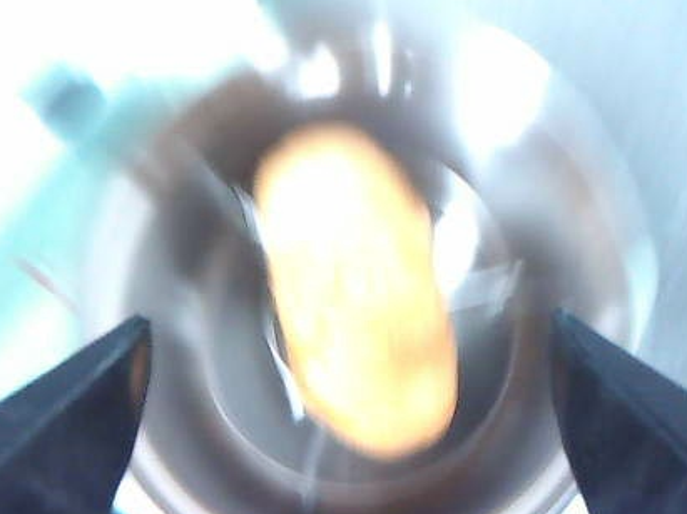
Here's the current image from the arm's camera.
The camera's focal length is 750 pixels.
- Relative to the gripper, how far over to the left or right is the potato at [343, 272]?
- left: 0.2 cm
- What's the approach-axis offset to the potato at [343, 272] from the fingertips?
- 8.2 cm
